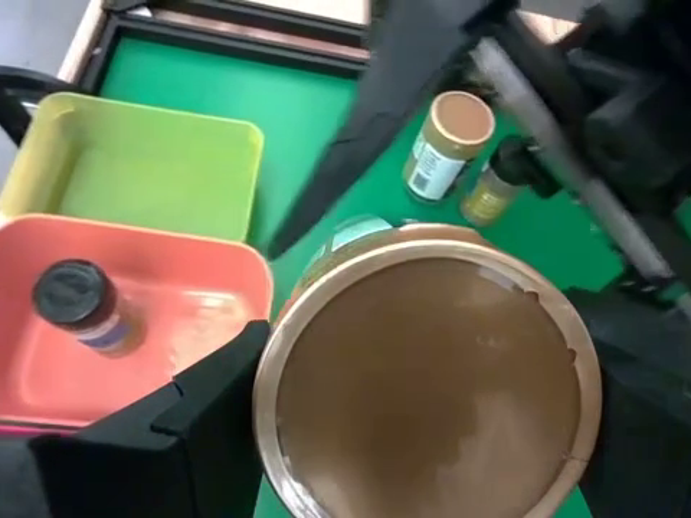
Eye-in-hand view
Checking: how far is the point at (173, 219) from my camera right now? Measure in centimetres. Roughly 44.7 cm.
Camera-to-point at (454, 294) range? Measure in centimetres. Roughly 7.7 cm.
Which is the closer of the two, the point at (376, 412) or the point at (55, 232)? The point at (376, 412).
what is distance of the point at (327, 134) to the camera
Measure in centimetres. Roughly 51.4 cm.
